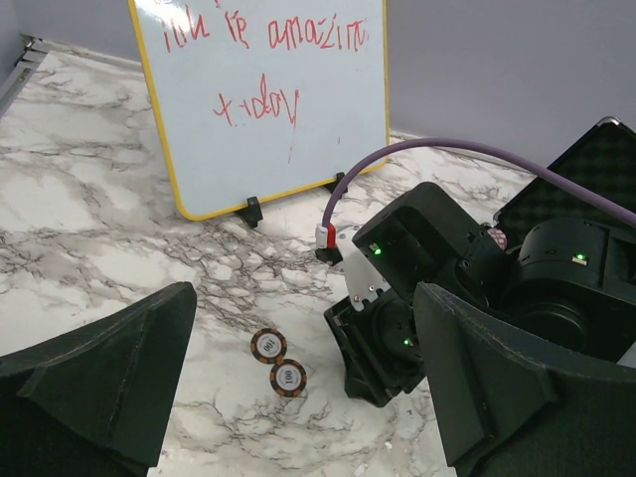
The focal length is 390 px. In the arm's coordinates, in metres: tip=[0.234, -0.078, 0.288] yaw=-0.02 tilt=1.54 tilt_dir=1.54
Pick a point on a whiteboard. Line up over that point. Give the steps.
Whiteboard: at (268, 89)
Going straight down, the gripper lands at: (218, 440)
Offset right in the image ~ -0.014 m (measured parallel to the ground, though from here the point appears right of the landing spot)
Offset up in the image ~ 0.364 m
Image right, in the arm's axes = (cos(yaw), sin(yaw)) = (cos(-0.02), sin(-0.02)) = (1.000, -0.020)
Image up, in the arm's axes = (-sin(yaw), cos(yaw)) = (0.020, 1.000)
Move = offset right * image right + offset up * image up = -0.014 * (1.000, -0.020) + 0.364 * (0.020, 1.000) = (-0.007, 0.364) m
New position = tip + move = (0.234, -0.078) + (-0.007, 0.364) = (0.227, 0.286) m
Distance to move = sqrt((-0.007)**2 + 0.364**2) = 0.364 m
Lined up before moving (within 0.02 m)? 0.364 >= 0.02, so no
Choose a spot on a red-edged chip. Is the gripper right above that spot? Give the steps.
Red-edged chip: at (268, 345)
Going straight down, the gripper lands at: (218, 440)
Offset right in the image ~ 0.039 m
Offset up in the image ~ 0.098 m
Image right, in the arm's axes = (cos(yaw), sin(yaw)) = (cos(-0.02), sin(-0.02)) = (1.000, -0.020)
Image up, in the arm's axes = (-sin(yaw), cos(yaw)) = (0.020, 1.000)
Move = offset right * image right + offset up * image up = 0.039 * (1.000, -0.020) + 0.098 * (0.020, 1.000) = (0.041, 0.097) m
New position = tip + move = (0.234, -0.078) + (0.041, 0.097) = (0.275, 0.019) m
Distance to move = sqrt(0.041**2 + 0.097**2) = 0.105 m
Lined up (within 0.02 m)? 0.105 >= 0.02, so no
